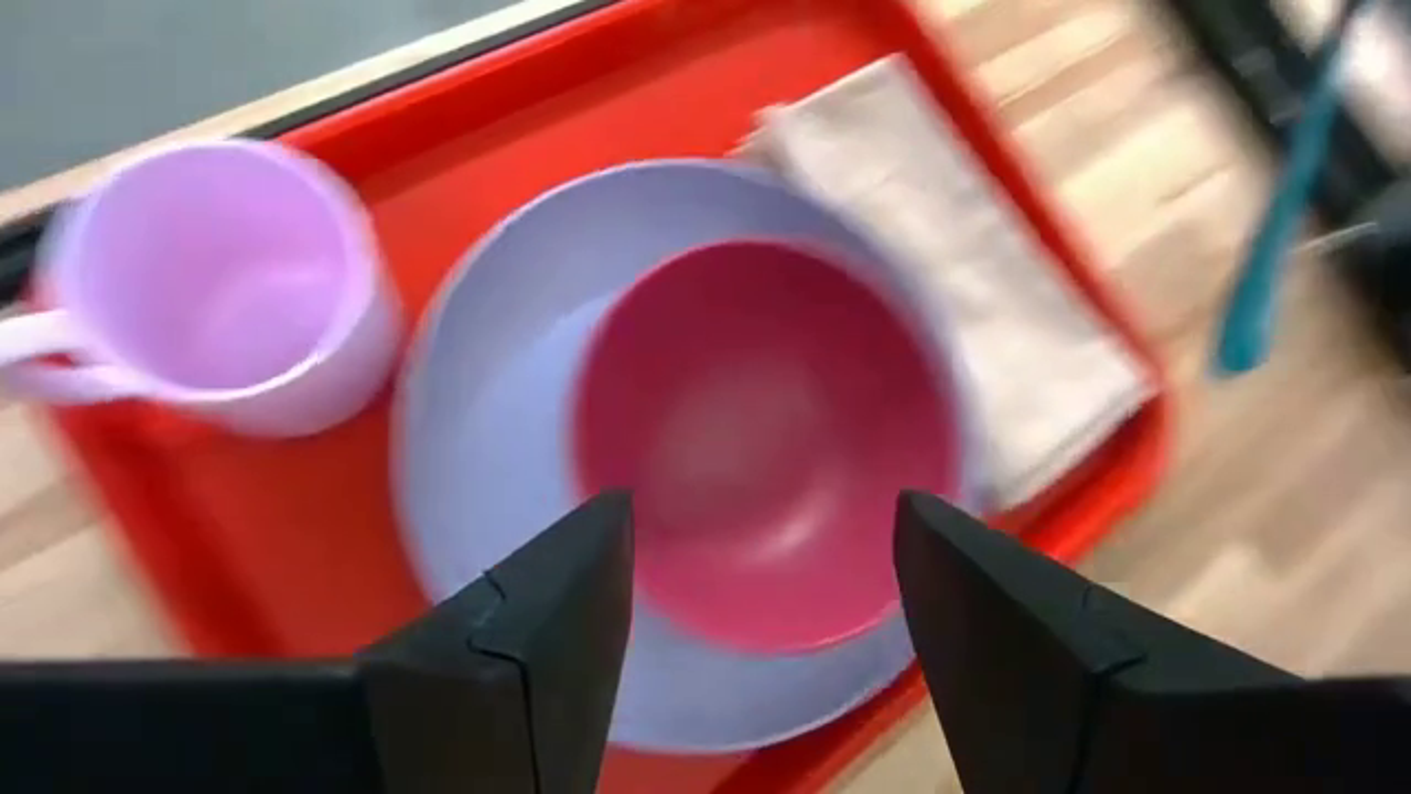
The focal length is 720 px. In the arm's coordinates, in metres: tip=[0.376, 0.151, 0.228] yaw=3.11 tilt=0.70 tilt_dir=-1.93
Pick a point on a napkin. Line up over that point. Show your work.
Napkin: pixel (865, 144)
Going straight down, the gripper lands at: (603, 598)
Error right in the image ≈ 0.124 m
Error up in the image ≈ 0.233 m
Image right, in the arm's axes = (cos(yaw), sin(yaw)) = (cos(3.11), sin(3.11)) = (-1.000, 0.032)
Image up, in the arm's axes = (-sin(yaw), cos(yaw)) = (-0.032, -1.000)
Move = error right * image right + error up * image up = 0.124 * (-1.000, 0.032) + 0.233 * (-0.032, -1.000) = (-0.131, -0.229) m
New position = tip + move = (0.376, 0.151) + (-0.131, -0.229) = (0.245, -0.078) m
Distance to move = sqrt((-0.131)^2 + (-0.229)^2) = 0.264 m
Lined up to begin with (within 0.02 m)? 0.264 >= 0.02, so no
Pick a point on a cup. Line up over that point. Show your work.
Cup: pixel (223, 316)
Going straight down, the gripper lands at: (603, 598)
Error right in the image ≈ -0.158 m
Error up in the image ≈ 0.104 m
Image right, in the arm's axes = (cos(yaw), sin(yaw)) = (cos(3.11), sin(3.11)) = (-1.000, 0.032)
Image up, in the arm's axes = (-sin(yaw), cos(yaw)) = (-0.032, -1.000)
Move = error right * image right + error up * image up = -0.158 * (-1.000, 0.032) + 0.104 * (-0.032, -1.000) = (0.155, -0.109) m
New position = tip + move = (0.376, 0.151) + (0.155, -0.109) = (0.531, 0.042) m
Distance to move = sqrt(0.155^2 + (-0.109)^2) = 0.189 m
Lined up to begin with (within 0.02 m)? 0.189 >= 0.02, so no
